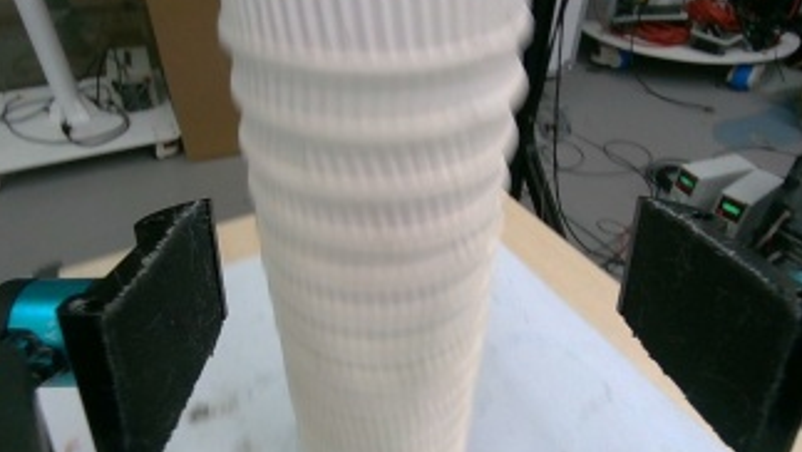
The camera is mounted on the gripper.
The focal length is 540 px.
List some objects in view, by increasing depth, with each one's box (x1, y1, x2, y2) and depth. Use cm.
red cable bundle: [631, 22, 690, 47]; 240.5 cm
white wheeled base: [583, 20, 800, 92]; 249.2 cm

